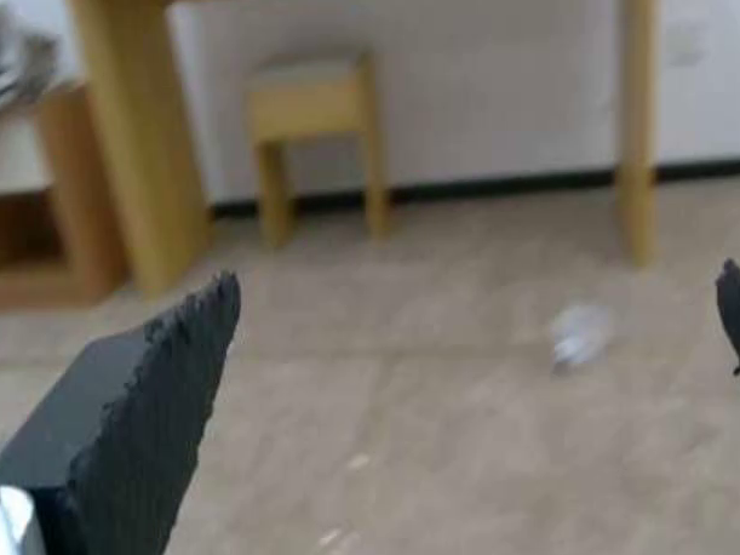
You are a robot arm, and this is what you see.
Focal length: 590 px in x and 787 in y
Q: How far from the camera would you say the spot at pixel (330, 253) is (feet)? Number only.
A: 6
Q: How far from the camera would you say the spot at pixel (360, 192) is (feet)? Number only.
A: 7
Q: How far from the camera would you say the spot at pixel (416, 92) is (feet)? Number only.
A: 6
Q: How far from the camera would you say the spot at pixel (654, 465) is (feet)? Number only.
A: 3
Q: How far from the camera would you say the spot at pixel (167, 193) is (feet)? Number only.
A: 6
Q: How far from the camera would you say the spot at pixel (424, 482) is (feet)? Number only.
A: 3
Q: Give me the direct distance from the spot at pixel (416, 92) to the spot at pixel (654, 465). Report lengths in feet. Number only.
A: 4
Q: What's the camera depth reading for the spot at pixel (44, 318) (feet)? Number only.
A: 6
